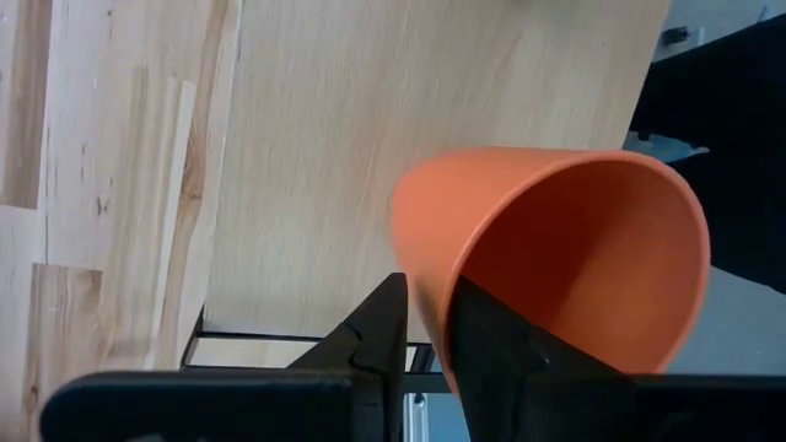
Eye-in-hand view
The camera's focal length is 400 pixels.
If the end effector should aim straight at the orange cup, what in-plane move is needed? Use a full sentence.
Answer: Centering the claw on the orange cup means moving it 5.3 cm right and 0.5 cm up.
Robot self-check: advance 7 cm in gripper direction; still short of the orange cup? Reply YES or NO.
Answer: NO
